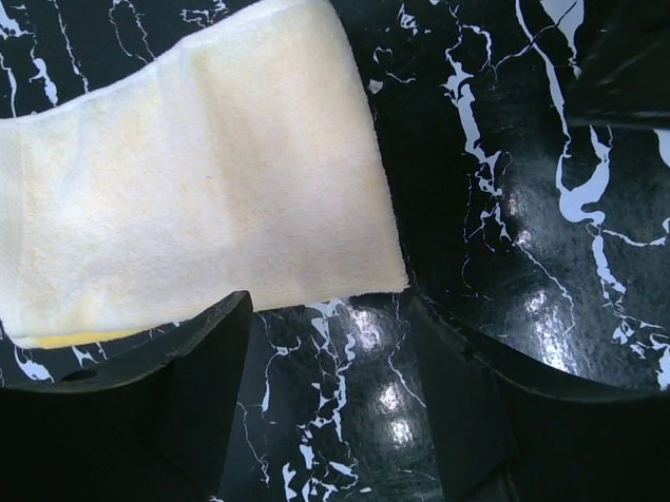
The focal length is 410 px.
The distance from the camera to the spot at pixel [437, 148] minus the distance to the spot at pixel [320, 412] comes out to -3.5 centimeters.
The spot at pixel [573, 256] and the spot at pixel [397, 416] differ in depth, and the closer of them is the spot at pixel [573, 256].
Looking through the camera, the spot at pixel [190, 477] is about 8.9 centimeters away.
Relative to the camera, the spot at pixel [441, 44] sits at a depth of 17.7 centimeters.
